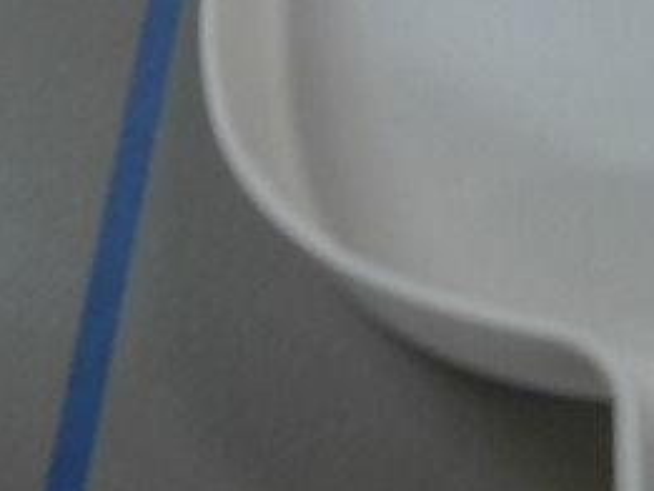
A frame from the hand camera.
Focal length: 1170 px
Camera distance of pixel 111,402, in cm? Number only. 29.9
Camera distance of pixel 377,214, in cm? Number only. 30.3
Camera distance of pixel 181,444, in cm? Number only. 29.0
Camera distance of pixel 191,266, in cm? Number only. 31.1
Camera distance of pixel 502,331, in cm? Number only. 24.4
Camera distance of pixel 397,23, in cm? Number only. 32.8
